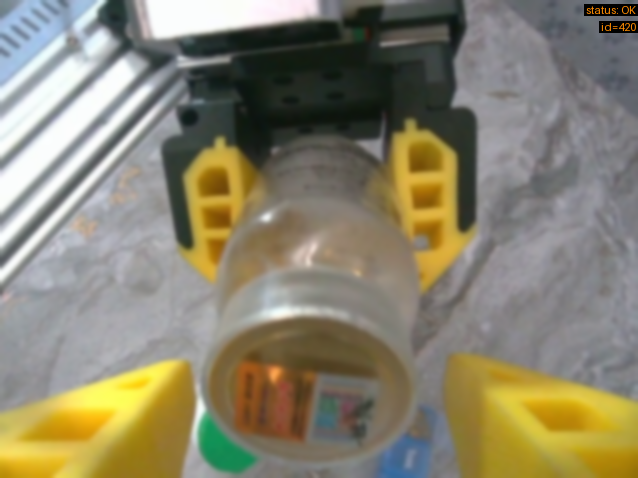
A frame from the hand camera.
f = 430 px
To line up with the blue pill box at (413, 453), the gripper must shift right.
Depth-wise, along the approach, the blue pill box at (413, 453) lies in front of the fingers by seventeen centimetres.
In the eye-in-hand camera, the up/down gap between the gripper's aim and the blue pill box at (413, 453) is twenty-seven centimetres down.
